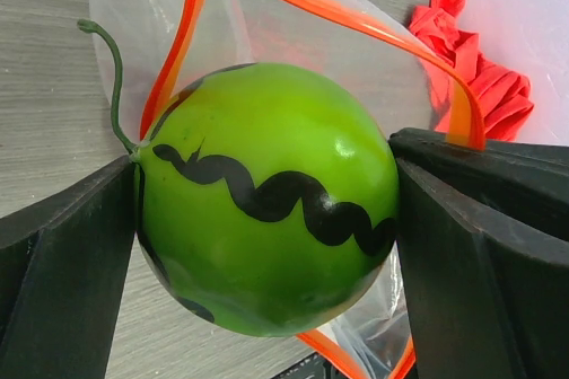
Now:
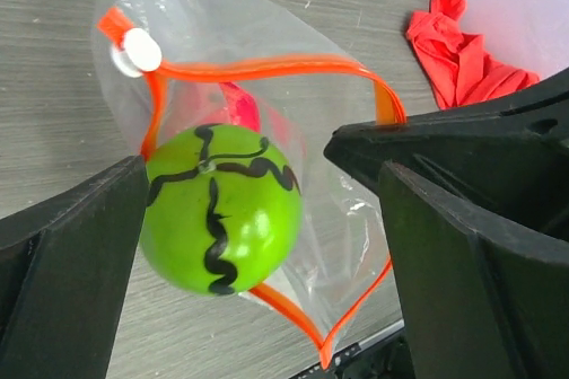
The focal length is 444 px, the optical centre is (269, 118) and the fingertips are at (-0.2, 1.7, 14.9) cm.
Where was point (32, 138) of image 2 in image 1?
[36, 126]
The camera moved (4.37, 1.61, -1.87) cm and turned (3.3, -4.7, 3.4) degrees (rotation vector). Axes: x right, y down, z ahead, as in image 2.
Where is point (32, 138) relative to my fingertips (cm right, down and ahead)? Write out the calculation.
Match in image 1: (36, 126)
Lens distortion: small
With the camera's turn undone = (36, 126) rotated by (-3.3, 4.7, -3.4) degrees = (81, 163)
Shift in x = 81 − 32 = 49 px
Pixels from centre = 81 − 269 = -188 px
Depth = (focal length × move right − pixels from centre × move ahead) / shift = (444 × 4.37 − (-188) × (-1.87)) / 49 = (1940.28 − 351.56) / 49 = 1588.72 / 49 = 32.4 cm
Right of the camera ≈ -17.5 cm
Down from the camera ≈ 1.5 cm
From the fingertips = (right, down, depth) − fingertips = (-17.5, 1.5, 32.4) − (-0.2, 1.7, 14.9) = (-17.3, -0.2, 17.5) cm
Between the fingers? no
